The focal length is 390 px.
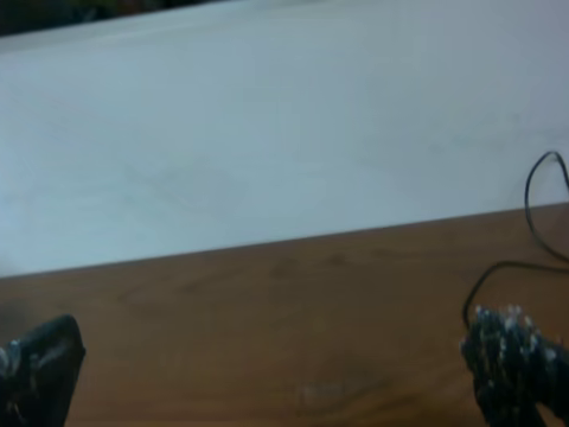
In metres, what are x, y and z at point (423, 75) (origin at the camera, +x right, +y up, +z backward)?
(0.205, 0.204, -0.575)

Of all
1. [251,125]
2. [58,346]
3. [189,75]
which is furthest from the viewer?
[251,125]

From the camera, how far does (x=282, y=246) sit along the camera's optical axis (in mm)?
655

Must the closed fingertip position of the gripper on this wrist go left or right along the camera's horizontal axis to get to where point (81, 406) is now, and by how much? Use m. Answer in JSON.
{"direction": "left", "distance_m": 0.218}

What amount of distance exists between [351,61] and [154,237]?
0.425 metres

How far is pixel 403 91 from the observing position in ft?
1.911

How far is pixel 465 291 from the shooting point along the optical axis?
0.502m

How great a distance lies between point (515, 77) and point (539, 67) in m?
0.037

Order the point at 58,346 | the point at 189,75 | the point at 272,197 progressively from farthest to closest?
1. the point at 272,197
2. the point at 189,75
3. the point at 58,346

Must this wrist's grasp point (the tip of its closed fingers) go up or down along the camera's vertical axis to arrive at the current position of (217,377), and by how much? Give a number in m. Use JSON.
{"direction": "down", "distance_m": 0.148}

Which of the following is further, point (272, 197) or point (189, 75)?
point (272, 197)

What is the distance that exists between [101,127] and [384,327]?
0.490 meters

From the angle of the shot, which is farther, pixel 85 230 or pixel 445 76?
pixel 85 230

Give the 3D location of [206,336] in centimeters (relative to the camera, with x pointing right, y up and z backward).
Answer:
(-9.9, -15.5, -48.3)

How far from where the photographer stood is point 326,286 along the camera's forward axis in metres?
0.543

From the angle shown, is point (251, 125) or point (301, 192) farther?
point (301, 192)

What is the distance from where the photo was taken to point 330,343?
451mm

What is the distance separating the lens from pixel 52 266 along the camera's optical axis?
665 mm

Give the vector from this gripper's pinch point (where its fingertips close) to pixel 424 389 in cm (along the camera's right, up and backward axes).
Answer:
(14.2, -13.8, -28.8)

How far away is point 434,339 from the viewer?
438 mm

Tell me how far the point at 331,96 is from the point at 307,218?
205 millimetres

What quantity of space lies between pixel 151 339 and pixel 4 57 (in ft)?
1.460

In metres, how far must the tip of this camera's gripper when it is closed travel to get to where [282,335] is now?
0.393

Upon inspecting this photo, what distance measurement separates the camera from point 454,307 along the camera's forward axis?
1.568 ft

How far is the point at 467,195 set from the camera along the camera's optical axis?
2.184 ft

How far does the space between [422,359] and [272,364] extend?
16.2 centimetres

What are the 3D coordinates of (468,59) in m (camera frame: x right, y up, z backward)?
(0.268, 0.224, -0.570)
